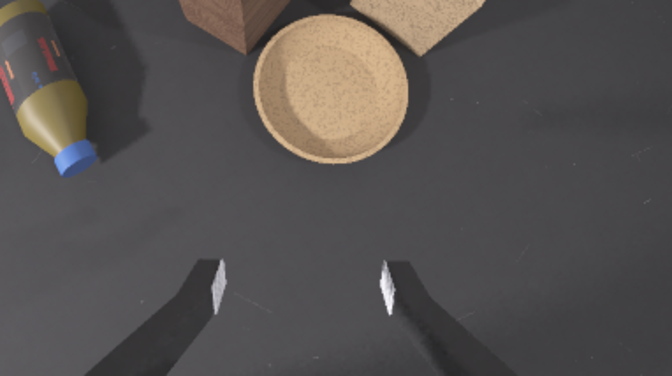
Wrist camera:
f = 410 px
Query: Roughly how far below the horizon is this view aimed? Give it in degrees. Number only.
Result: 80
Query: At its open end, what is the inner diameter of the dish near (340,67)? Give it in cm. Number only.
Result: 10.8
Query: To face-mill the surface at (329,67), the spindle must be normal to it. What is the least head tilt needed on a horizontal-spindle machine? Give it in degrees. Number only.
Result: 90
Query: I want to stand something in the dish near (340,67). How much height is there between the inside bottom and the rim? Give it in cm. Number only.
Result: 1.6
